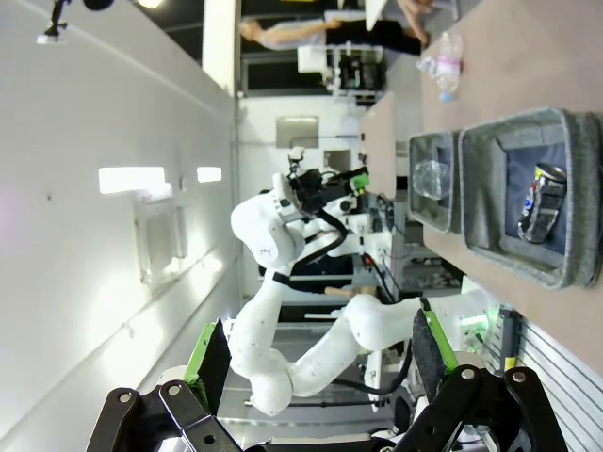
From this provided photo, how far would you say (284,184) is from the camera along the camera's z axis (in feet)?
2.433

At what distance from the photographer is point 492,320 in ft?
2.662

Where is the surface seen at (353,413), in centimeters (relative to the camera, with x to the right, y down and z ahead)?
(57.9, 194.1, 333.0)

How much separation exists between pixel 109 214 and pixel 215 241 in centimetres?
246.2

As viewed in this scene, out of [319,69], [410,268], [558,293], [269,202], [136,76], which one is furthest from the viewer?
[319,69]

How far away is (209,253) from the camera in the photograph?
4.372m

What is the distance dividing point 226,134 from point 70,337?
4.379 meters

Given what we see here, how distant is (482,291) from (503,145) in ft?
1.683

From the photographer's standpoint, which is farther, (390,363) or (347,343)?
(390,363)

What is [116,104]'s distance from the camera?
2.234 m

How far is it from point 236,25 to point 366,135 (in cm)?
458.4

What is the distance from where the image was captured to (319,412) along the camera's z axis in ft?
11.007

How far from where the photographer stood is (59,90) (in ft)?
5.155

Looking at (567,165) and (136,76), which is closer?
(567,165)

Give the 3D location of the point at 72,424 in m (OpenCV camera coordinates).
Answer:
(-1.335, 1.119, 1.476)

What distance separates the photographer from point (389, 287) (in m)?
2.084

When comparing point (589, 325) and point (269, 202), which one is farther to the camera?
point (269, 202)

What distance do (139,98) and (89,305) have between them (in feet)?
5.825

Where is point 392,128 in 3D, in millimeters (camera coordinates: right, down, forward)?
(504, -572, 1779)

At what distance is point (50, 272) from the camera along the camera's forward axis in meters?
1.544

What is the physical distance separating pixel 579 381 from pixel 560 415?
0.322ft

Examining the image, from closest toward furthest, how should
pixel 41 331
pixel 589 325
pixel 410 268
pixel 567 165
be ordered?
pixel 567 165, pixel 589 325, pixel 41 331, pixel 410 268

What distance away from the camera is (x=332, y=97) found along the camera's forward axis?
233.07 inches
